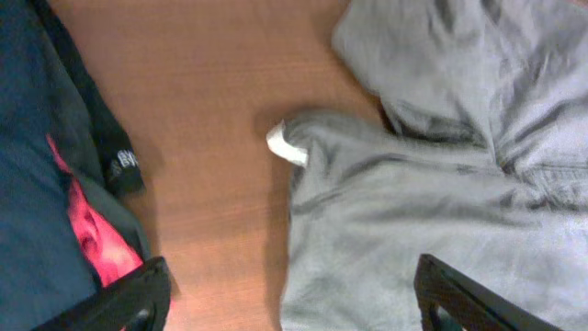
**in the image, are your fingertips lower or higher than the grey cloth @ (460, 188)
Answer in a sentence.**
The fingertips are lower in the image.

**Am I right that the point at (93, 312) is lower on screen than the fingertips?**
Yes.

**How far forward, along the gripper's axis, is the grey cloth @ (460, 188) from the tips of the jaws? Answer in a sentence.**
In the gripper's forward direction, the gap from the tips to the grey cloth @ (460, 188) measures 25.6 centimetres.

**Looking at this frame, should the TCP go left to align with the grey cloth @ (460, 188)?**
No

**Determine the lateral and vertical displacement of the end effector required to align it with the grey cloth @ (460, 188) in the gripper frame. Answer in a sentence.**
The in-plane displacement from the gripper axis to the grey cloth @ (460, 188) amounts to 21.1 centimetres right and 12.0 centimetres down.

